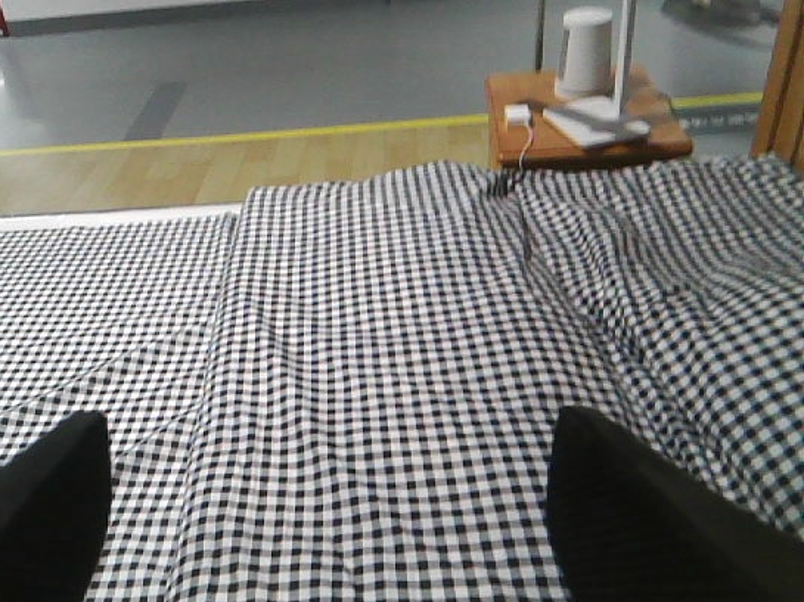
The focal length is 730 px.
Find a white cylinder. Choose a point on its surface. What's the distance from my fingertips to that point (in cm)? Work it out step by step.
Where the fingertips would meet: at (329, 466), depth ≈ 12.0 cm
White cylinder: at (586, 45), depth ≈ 171.3 cm
Forward = object depth − fingertip depth = 171.3 − 12.0 = 159.3 cm
Right of the fingertips ≈ 60.3 cm
Down from the fingertips ≈ -59.1 cm
Straight-line distance = √(forward² + right² + down²) = √(159.3² + 60.3² + (-59.1)²) = 180.3 cm
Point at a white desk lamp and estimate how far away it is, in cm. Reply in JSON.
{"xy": [595, 120], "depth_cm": 164.6}
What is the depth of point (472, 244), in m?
1.143
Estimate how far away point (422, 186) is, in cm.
133.1
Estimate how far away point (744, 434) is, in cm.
77.5
